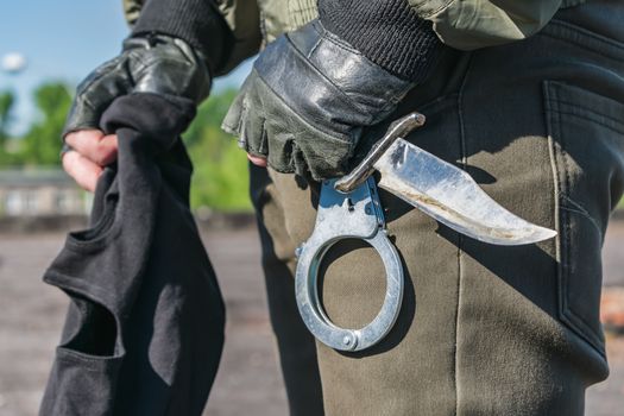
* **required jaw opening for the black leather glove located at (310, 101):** 11 cm
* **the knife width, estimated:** 4 cm
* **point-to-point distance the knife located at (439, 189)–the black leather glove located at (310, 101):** 11 cm
